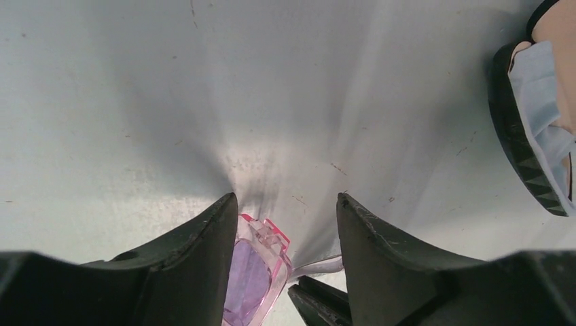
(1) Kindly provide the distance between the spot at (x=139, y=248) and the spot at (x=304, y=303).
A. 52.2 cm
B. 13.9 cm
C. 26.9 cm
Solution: B
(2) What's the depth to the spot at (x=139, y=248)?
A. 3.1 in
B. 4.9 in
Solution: A
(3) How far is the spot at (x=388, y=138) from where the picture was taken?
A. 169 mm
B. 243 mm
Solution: A
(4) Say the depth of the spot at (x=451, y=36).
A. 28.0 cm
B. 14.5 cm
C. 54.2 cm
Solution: B
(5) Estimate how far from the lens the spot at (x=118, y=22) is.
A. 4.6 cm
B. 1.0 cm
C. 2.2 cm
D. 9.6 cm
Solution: D
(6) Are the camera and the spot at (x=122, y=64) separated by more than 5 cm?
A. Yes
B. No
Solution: A
